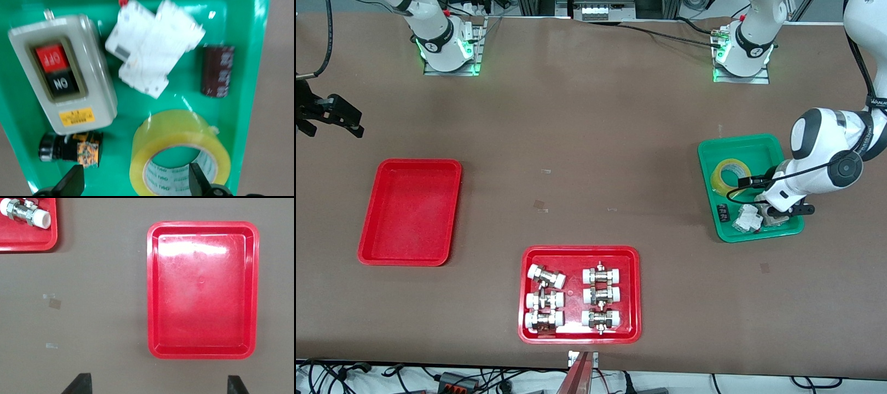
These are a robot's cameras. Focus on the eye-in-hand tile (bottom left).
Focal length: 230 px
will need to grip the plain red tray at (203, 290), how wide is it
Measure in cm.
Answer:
26.4 centimeters
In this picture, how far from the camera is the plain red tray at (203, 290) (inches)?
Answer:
22.9 inches
